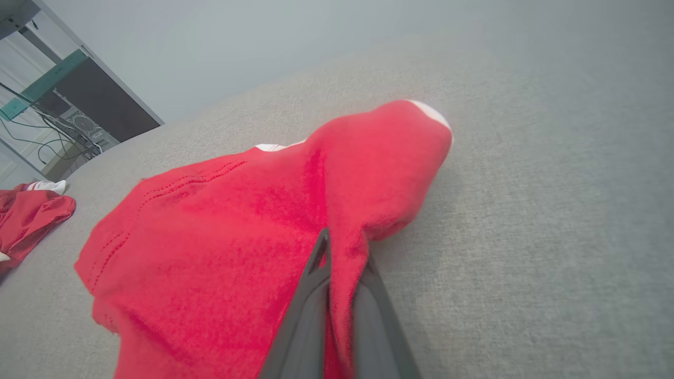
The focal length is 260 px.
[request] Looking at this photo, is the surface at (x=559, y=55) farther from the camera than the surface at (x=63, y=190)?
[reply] No.
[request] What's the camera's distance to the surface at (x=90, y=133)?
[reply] ~123.2 cm.
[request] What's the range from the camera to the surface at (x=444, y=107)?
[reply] ~17.7 cm.
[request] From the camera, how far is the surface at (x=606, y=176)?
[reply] ~11.4 cm.
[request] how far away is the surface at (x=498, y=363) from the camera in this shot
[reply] ~9.3 cm.
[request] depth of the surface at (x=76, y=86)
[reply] ~113.8 cm.
